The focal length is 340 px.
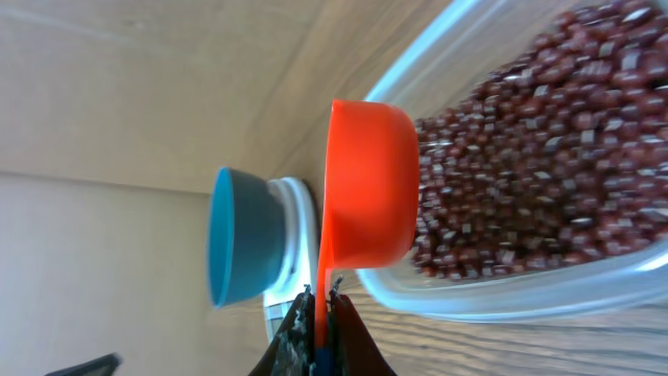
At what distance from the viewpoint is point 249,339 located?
60.9cm

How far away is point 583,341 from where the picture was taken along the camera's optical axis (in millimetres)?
152

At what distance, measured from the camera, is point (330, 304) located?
0.083 metres

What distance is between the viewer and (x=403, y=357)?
0.836 ft

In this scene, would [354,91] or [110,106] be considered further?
[110,106]

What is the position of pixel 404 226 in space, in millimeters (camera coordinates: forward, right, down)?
(102, 22, 12)

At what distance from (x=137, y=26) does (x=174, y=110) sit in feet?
0.719

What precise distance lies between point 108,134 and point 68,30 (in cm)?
32.1

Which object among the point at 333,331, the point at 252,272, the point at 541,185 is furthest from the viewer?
the point at 252,272

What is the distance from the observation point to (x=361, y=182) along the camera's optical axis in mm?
99

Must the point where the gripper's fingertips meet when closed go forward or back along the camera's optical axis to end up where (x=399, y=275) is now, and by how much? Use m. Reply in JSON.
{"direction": "forward", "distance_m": 0.085}

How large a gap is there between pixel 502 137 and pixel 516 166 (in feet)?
0.051

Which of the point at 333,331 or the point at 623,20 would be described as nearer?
the point at 333,331

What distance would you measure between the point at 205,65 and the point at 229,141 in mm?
279

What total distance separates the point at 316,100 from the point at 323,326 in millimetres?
395

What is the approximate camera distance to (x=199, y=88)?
2.013 feet

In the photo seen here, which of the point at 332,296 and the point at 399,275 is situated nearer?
the point at 332,296

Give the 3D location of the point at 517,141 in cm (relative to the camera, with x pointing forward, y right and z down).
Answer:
(15.3, 8.4, -2.0)

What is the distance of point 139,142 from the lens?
2.595ft

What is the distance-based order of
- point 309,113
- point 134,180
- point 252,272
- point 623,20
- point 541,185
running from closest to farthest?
point 623,20 → point 541,185 → point 252,272 → point 309,113 → point 134,180

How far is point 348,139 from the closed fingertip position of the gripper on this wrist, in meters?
0.050

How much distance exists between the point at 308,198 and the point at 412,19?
0.221 m

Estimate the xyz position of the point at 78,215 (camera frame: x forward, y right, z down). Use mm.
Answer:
(1003, -754, 89)

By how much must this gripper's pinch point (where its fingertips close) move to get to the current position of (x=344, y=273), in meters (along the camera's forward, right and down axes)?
(0.245, 0.014, 0.052)

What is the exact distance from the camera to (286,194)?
1.335 ft

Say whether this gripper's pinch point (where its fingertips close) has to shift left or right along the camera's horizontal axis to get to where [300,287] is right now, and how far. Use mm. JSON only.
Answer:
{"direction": "left", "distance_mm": 35}

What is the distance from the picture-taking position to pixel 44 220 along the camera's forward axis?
37.84 inches
